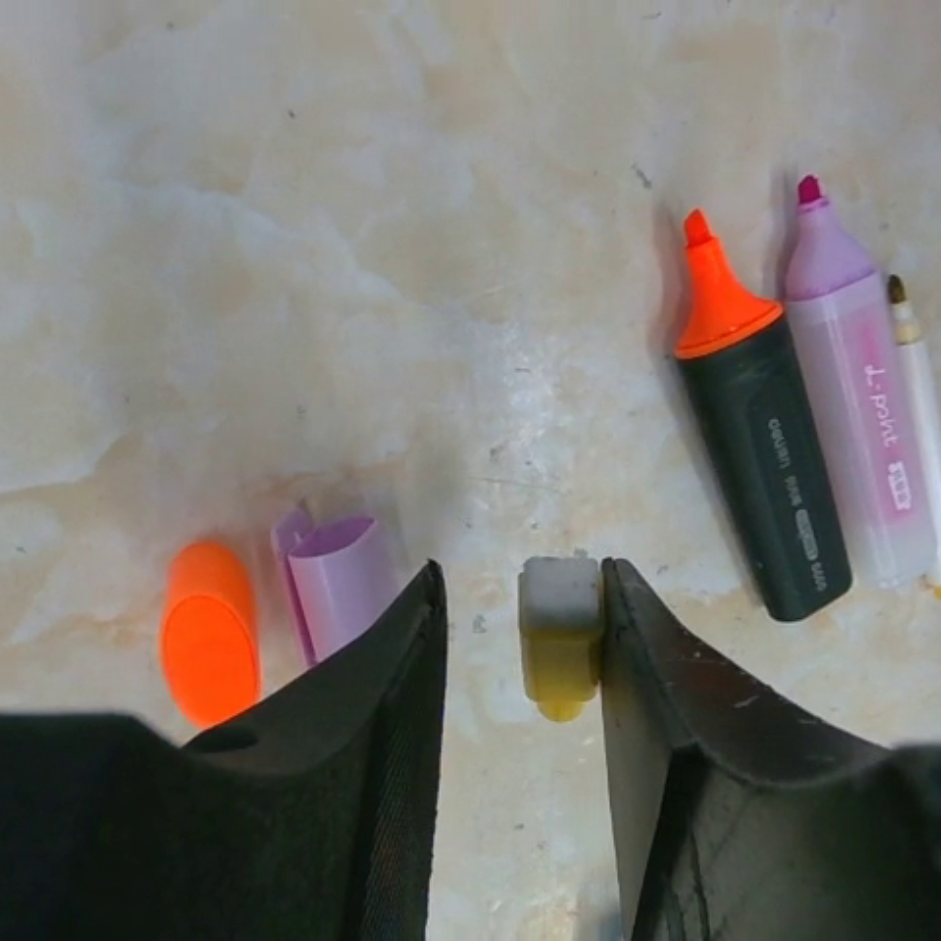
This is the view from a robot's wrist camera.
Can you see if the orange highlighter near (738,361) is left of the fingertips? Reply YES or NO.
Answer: NO
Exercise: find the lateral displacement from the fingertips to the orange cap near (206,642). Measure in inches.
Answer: 2.2 inches to the left
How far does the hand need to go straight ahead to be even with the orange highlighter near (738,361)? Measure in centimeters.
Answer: ~5.4 centimeters
